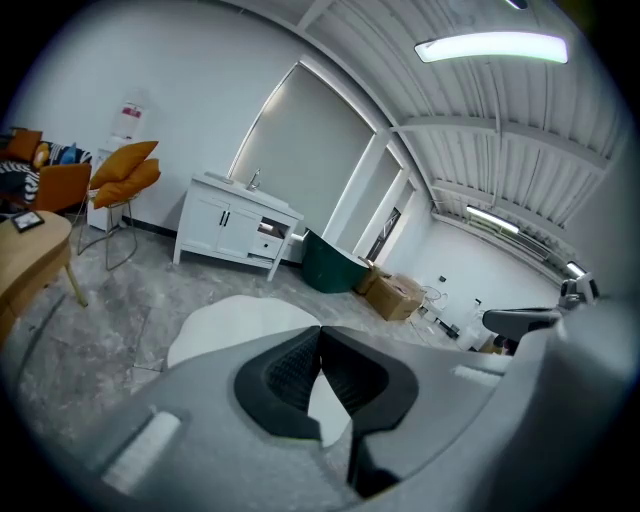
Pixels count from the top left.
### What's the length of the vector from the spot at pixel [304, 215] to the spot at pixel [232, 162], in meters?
~1.07 m

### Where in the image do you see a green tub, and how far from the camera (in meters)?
[336, 273], 1.74 m

